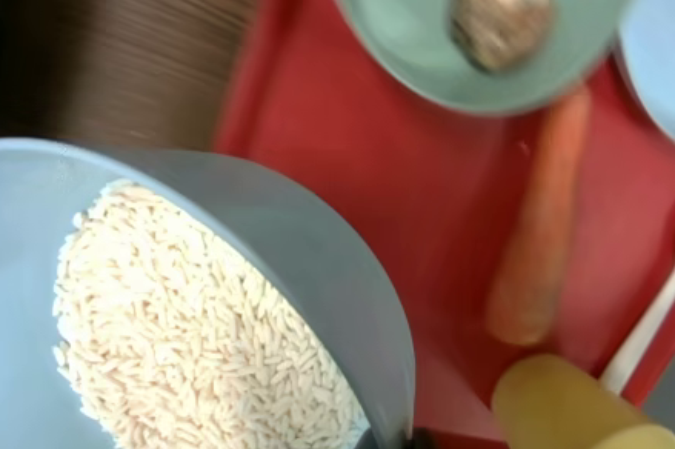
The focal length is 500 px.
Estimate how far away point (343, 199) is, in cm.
23.1
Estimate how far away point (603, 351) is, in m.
0.321
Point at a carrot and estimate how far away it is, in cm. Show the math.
Location: (522, 302)
Edges: (511, 343), (584, 88)
Size in the image = √((584 − 511)² + (343 − 88)²) = 265 px
Actual size ≈ 12.7 cm
Depth = focal length × actual size / size in the image = 500 × 12.7 / 265 = 24.0 cm
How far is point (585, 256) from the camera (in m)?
0.285
